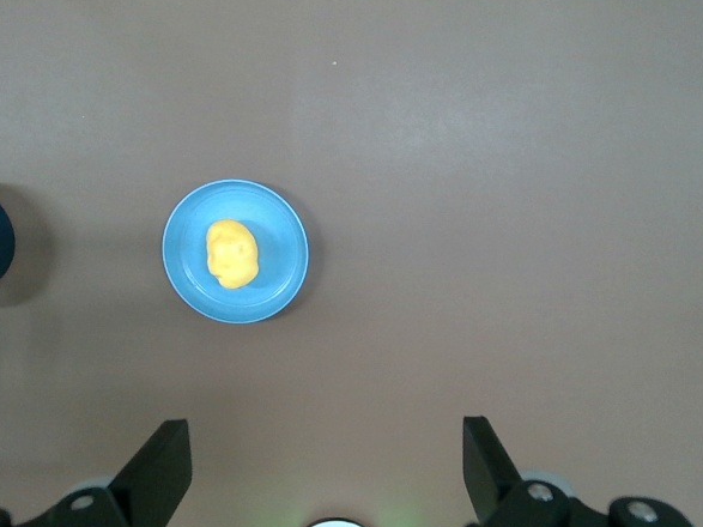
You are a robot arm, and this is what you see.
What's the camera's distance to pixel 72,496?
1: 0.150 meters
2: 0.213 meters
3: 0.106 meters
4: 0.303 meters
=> 3
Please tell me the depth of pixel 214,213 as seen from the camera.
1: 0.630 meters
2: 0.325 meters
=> 1
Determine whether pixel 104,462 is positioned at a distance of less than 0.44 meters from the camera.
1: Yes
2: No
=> 2
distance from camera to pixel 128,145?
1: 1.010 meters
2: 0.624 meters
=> 2
